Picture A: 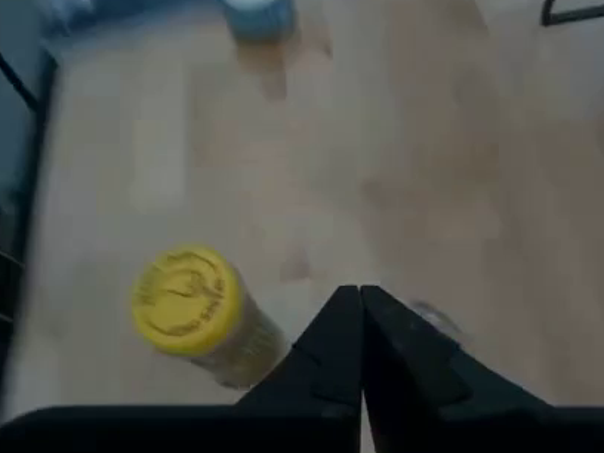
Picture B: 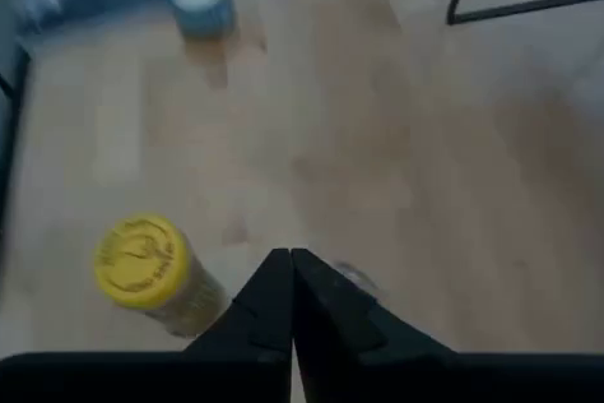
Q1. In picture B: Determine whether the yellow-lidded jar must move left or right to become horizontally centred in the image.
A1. Right

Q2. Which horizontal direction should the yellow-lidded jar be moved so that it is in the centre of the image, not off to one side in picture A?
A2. Right

